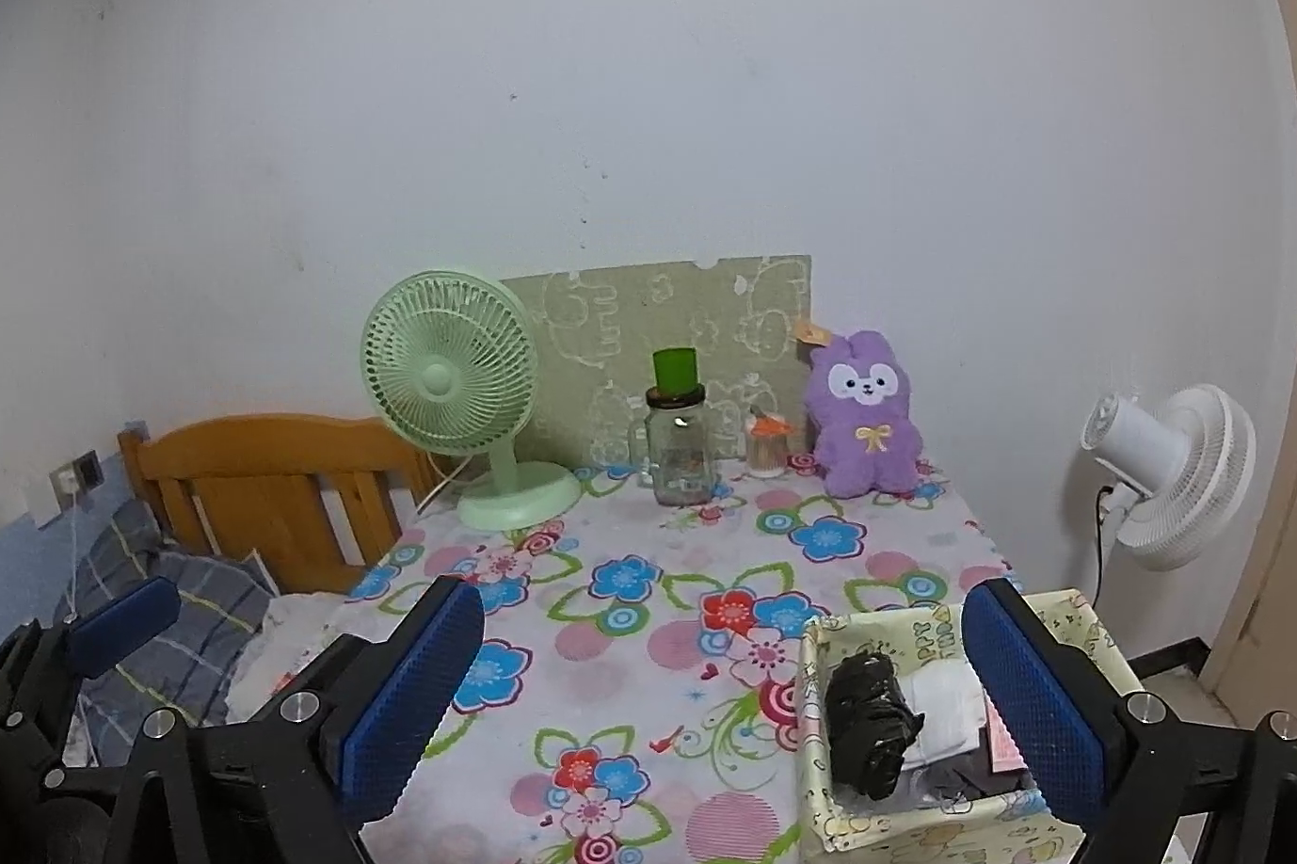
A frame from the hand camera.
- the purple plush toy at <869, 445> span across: 12.2 centimetres
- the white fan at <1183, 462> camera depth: 62.8 centimetres
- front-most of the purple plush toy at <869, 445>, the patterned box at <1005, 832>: The patterned box
